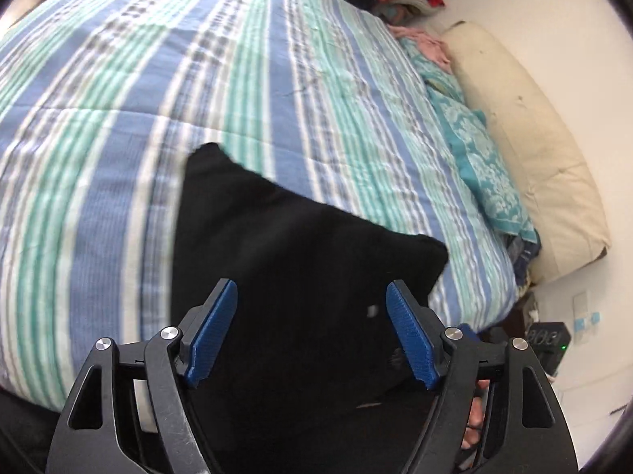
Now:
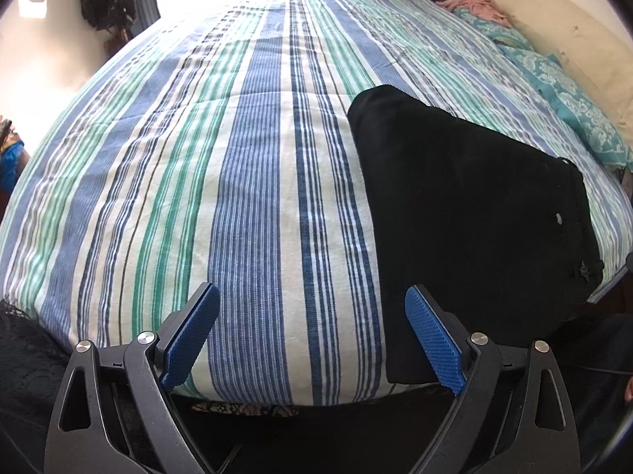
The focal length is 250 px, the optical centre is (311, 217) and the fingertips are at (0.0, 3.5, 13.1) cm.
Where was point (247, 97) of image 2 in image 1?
[124, 116]
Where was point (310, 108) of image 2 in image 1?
[176, 148]
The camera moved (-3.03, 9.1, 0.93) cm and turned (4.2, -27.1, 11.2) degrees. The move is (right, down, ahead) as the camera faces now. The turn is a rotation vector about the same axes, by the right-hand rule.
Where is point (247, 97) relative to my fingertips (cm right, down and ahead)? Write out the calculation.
Match in image 1: (124, 116)
Lens distortion: noticeable, but triangulation still works here
Corrected for the turn = (124, 116) rotated by (-4.2, 27.1, -11.2) degrees = (259, 174)
Parallax in y = 174 - 97 = 77 px
Pixels from centre = 174 - 217 = -43 px
Depth = (focal length * move down - pixels from centre * move ahead) / parallax = (250 * 9.1 - (-43) * 0.93) / 77 = (2275 - (-39.99)) / 77 = 2314.99 / 77 = 30.1 cm
Right of the camera ≈ -8.5 cm
Down from the camera ≈ -16.2 cm
Offset = (right, down, depth) - fingertips = (-8.5, -16.2, 30.1) - (0.0, 3.5, 13.1) = (-8.5, -19.7, 17.0) cm
Is that point where the fingertips would close? no
